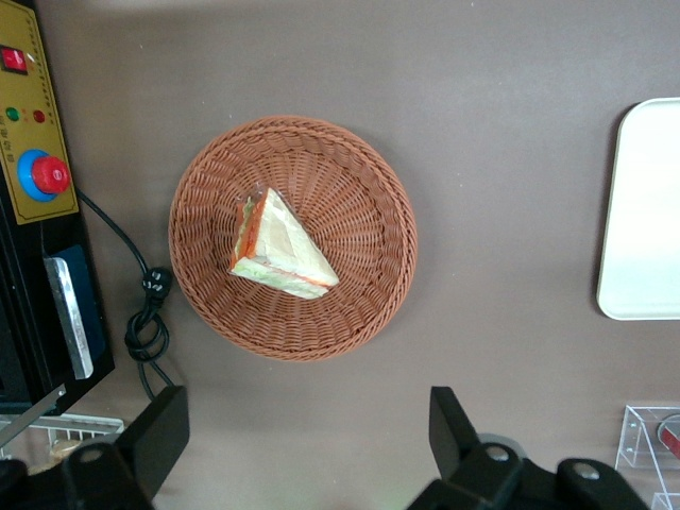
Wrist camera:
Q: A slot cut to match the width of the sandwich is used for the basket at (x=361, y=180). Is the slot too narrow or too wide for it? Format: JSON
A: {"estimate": "too narrow"}
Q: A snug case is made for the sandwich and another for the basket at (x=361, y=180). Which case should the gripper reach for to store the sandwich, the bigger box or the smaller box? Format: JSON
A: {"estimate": "the smaller box"}
